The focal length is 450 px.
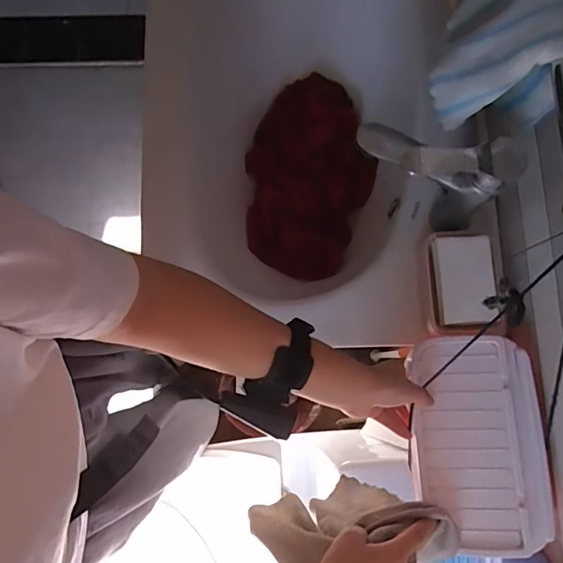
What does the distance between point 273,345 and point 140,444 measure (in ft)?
0.919

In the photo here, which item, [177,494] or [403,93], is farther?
[177,494]

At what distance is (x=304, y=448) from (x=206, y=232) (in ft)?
1.625

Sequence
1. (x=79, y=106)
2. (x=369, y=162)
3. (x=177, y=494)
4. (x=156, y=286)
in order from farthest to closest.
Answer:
(x=79, y=106)
(x=177, y=494)
(x=369, y=162)
(x=156, y=286)

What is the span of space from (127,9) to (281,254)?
142.2 centimetres

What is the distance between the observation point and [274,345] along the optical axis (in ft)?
1.236

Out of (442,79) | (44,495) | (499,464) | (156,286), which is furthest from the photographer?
(499,464)

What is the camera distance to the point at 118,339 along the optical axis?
12.62 inches

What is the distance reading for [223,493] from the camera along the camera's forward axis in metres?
0.881

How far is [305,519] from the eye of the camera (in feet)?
1.639

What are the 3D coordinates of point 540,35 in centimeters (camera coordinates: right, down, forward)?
(20.4, -19.4, 35.4)

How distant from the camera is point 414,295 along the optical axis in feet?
1.864

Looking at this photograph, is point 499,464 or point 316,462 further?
point 316,462

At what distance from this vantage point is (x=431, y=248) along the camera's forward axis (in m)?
0.559

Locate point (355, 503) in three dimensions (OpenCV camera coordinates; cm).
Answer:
(8.5, 25.6, 51.8)

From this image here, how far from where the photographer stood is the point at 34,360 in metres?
0.299

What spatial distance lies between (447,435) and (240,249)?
474 millimetres

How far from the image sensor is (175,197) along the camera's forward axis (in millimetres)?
726

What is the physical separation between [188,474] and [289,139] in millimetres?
661

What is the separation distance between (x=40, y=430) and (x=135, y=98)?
138.3 cm

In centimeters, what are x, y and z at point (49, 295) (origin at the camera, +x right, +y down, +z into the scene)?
(-12.6, 0.8, 24.3)

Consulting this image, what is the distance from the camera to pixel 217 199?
30.08 inches

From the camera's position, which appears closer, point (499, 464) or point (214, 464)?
point (499, 464)
